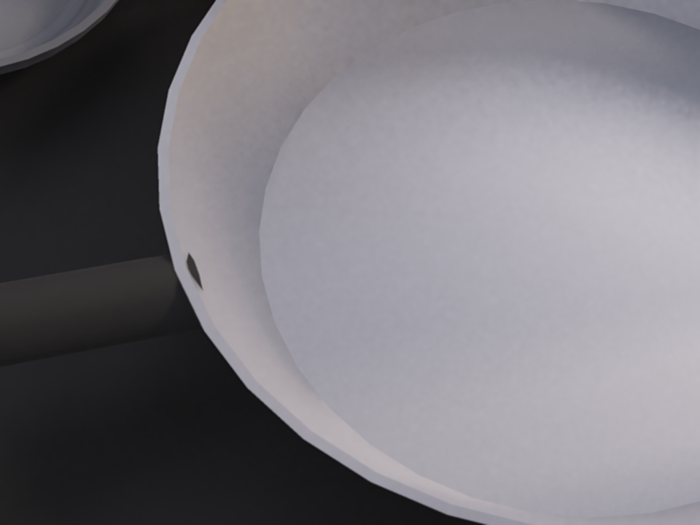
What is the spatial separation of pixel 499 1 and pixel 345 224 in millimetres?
101

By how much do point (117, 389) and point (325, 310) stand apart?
6.4 cm

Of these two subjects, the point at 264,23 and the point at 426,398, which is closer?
the point at 426,398

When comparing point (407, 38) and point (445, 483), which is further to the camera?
point (407, 38)

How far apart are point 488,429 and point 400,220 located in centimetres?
7.5

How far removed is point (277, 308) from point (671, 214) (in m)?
0.123

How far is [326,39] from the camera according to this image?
0.599 m

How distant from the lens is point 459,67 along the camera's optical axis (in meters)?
0.607

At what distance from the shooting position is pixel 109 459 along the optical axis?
534mm

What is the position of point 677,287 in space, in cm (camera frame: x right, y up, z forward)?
(9.6, -0.7, 56.2)

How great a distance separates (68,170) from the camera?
589 millimetres

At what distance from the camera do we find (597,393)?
0.542 meters

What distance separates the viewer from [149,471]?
0.532 m

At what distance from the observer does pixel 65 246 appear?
573 mm

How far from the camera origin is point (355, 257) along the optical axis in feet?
1.860

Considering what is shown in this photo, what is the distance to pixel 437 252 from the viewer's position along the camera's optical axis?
56.8 centimetres

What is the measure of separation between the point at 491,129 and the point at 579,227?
44 mm

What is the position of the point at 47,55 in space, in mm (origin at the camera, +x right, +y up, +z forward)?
(-93, 63, 585)

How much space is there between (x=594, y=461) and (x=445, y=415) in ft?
0.142

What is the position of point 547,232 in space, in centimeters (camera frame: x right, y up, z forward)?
(5.9, 0.9, 57.2)
